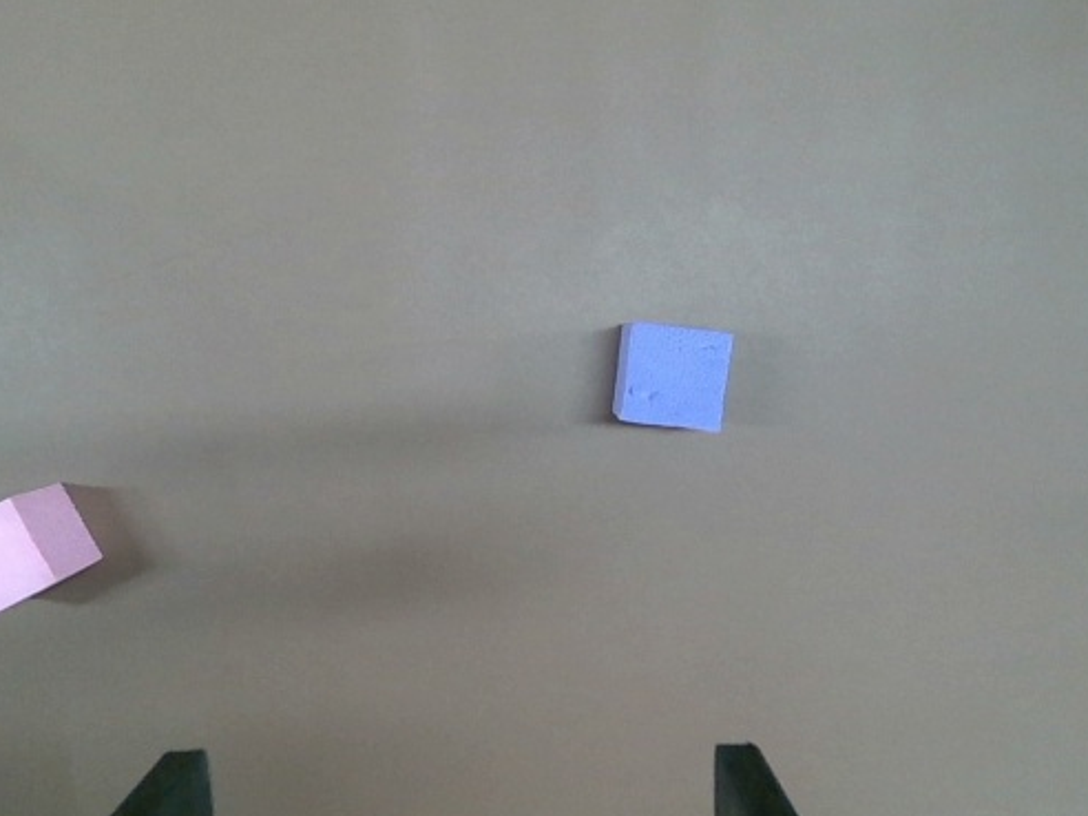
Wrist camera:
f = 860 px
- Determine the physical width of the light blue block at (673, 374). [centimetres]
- 6.5 cm
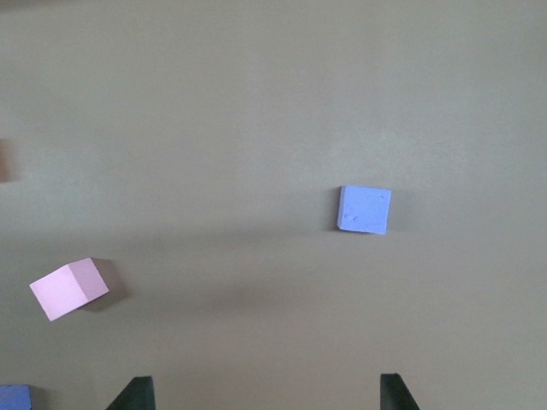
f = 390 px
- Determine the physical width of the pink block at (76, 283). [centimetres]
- 5.7 cm
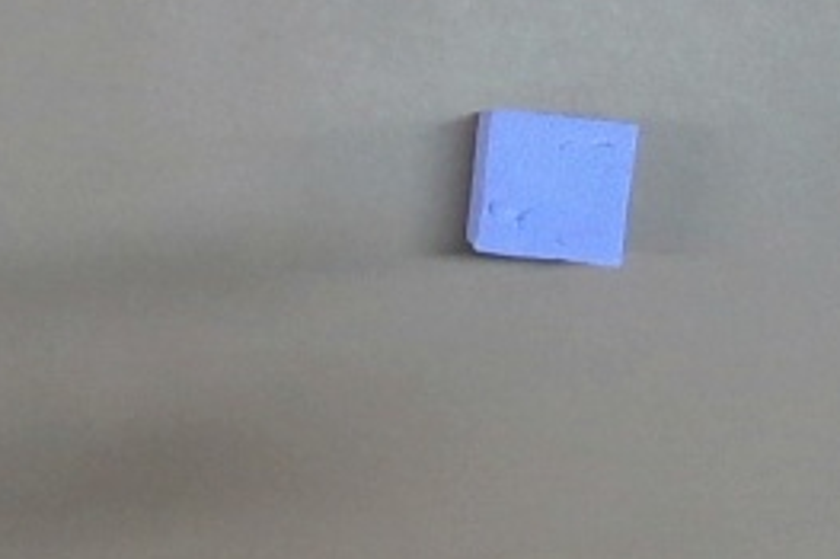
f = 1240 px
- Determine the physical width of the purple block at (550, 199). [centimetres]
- 6.3 cm
